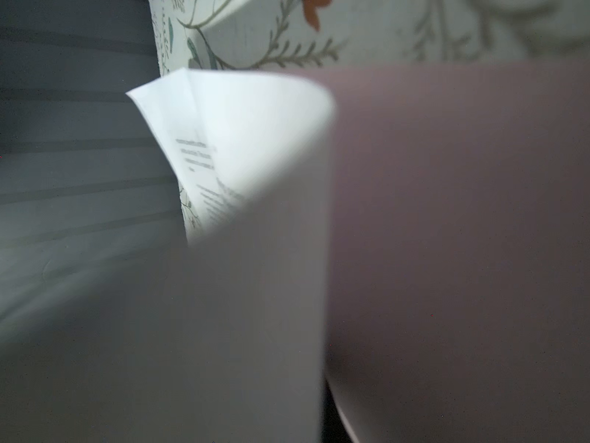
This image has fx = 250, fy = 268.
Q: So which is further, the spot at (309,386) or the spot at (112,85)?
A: spot at (112,85)
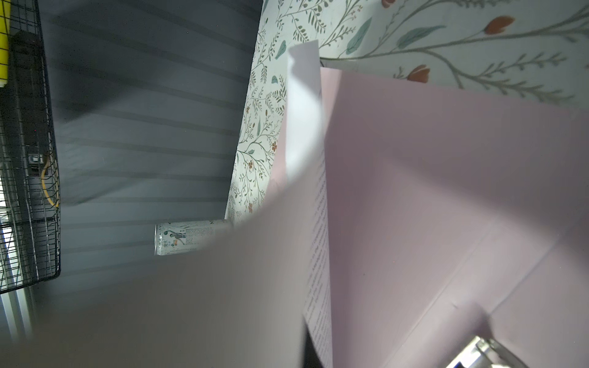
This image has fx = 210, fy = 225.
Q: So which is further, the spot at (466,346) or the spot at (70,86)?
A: spot at (70,86)
